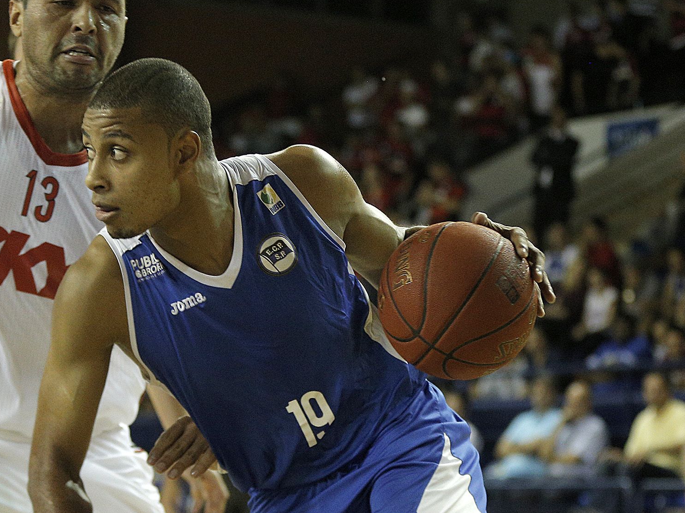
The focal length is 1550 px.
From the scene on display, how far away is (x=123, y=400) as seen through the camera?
4237 mm

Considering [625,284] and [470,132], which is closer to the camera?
[625,284]

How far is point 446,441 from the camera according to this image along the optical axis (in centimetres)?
359

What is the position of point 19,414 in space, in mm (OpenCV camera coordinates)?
(-836, 409, 3966)

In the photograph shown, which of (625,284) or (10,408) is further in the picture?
(625,284)

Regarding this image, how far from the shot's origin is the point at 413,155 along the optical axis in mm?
19145

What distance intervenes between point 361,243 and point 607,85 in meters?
12.5

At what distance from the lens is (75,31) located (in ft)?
13.0

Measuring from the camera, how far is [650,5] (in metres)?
13.5

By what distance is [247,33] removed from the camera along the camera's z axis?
24.4m

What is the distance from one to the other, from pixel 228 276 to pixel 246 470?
474 millimetres

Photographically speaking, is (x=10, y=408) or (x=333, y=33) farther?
(x=333, y=33)

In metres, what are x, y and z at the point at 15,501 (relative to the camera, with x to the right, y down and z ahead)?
(-0.84, 0.63, 3.96)

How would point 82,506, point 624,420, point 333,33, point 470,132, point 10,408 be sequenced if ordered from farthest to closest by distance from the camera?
point 333,33 → point 470,132 → point 624,420 → point 10,408 → point 82,506

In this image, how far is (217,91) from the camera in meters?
24.2

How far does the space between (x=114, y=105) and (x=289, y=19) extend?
71.5ft

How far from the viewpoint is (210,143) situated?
11.4 ft

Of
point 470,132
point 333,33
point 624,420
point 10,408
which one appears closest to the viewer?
point 10,408

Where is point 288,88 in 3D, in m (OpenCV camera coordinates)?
(-0.82, -2.54, 23.37)

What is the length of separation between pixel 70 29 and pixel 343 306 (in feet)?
3.50

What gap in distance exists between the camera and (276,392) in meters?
3.47

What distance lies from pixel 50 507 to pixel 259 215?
822 millimetres

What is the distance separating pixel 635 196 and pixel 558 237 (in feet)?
3.66
